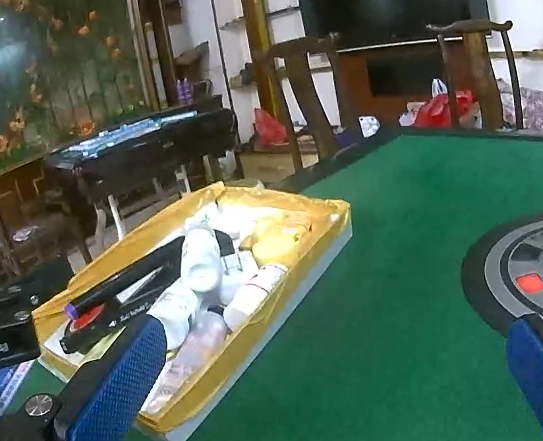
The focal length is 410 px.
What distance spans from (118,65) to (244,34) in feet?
3.493

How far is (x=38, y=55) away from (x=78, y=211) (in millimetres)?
1305

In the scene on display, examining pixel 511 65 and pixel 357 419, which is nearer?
pixel 357 419

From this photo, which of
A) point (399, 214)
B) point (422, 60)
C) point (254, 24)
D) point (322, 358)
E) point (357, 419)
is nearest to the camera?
point (357, 419)

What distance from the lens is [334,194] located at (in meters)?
0.510

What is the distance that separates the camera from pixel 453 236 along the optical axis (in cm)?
34.4

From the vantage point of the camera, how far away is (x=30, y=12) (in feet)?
7.699

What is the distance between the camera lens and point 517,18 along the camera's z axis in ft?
5.581

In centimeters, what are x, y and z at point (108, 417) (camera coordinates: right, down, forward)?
(-3.8, 4.4, 7.9)

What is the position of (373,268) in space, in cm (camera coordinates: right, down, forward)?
(8.4, 4.0, 33.0)

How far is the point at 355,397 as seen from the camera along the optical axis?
0.683 feet

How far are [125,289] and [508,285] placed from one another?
30.6cm

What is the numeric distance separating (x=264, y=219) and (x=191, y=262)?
0.357 ft

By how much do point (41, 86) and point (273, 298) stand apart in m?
3.005

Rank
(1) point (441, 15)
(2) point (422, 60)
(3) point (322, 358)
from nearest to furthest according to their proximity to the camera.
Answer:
1. (3) point (322, 358)
2. (1) point (441, 15)
3. (2) point (422, 60)

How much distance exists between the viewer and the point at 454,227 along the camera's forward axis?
36.1 centimetres

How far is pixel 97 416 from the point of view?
0.246 feet

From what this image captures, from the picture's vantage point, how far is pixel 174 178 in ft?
6.921

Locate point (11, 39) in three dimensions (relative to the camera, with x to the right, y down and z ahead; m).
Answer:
(-1.935, -1.244, 2.290)

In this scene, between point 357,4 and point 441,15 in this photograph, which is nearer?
point 441,15

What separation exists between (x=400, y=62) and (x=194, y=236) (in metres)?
2.321

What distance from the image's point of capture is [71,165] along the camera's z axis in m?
1.529

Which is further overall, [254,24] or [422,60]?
[254,24]
